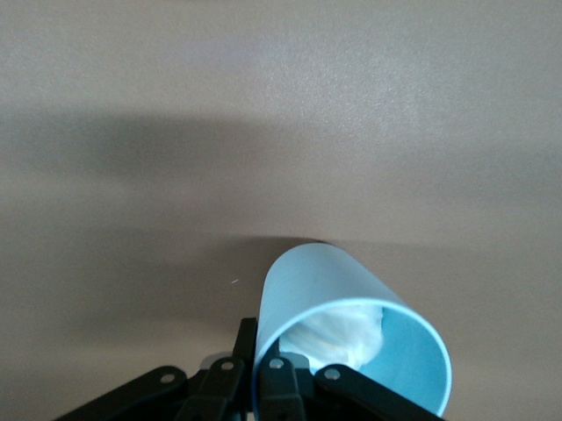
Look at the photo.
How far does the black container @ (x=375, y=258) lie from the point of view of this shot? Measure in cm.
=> No black container in view.
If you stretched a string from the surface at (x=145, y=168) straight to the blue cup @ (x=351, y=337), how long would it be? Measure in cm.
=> 13.9
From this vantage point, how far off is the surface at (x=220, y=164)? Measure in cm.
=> 18.2
